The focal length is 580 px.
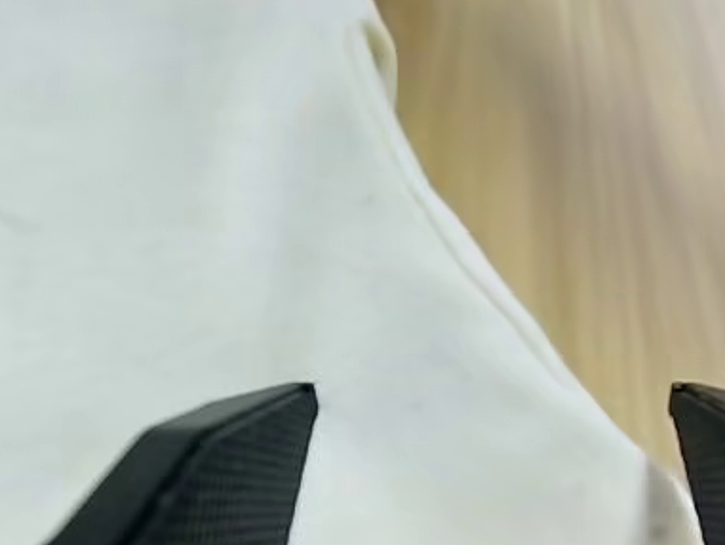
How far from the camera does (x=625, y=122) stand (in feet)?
0.884

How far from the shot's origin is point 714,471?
0.079 m

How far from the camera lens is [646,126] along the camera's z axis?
278 millimetres

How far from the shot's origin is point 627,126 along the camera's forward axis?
0.268 m

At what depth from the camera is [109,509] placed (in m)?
0.060

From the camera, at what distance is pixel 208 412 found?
78mm

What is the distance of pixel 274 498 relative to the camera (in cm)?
8.2

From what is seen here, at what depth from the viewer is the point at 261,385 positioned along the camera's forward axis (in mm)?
110
